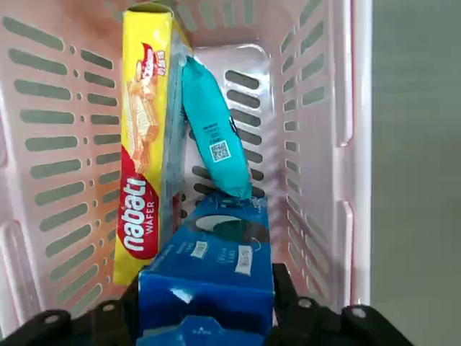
7.5cm of clearance, enough for the small teal packet at (220,145)? yes
Give an estimate of the overall length of the small teal packet at (220,145). approximately 12.2cm
What is the depth value of the blue packet at (212,272)? approximately 12.9cm
